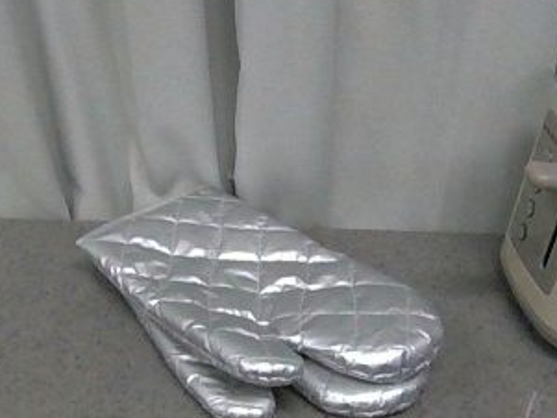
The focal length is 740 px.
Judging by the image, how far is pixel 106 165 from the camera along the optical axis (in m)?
0.67

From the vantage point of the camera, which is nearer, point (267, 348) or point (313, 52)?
point (267, 348)

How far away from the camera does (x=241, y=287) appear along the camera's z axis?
56.6cm

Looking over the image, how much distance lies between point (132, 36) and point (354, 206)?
26.3cm

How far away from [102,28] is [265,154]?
0.17 m

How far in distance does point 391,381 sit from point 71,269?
0.944 ft

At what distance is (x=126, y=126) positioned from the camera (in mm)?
657

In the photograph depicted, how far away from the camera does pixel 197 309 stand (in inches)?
20.46

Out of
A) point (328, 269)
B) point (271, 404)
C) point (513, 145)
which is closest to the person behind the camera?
point (271, 404)

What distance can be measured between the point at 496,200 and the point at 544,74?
0.12m

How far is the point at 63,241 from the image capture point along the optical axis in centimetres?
65.6

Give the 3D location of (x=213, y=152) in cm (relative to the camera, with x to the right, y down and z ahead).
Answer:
(-5.9, -5.0, 66.3)

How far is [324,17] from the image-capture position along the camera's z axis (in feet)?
1.94

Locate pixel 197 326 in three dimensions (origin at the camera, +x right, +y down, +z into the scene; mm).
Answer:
(-56, 80, 497)

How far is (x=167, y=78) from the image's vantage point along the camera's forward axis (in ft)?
2.02

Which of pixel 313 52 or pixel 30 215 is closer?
pixel 313 52

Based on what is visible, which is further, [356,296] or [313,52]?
[313,52]

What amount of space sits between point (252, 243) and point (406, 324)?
0.15 meters

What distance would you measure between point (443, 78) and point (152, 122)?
0.817 ft

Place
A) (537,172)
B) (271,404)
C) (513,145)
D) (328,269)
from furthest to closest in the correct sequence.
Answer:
(513,145), (328,269), (537,172), (271,404)

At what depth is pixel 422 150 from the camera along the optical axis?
0.69 m

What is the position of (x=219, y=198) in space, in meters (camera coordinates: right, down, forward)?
(-0.054, -0.009, 0.658)

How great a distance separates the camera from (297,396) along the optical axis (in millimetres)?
509
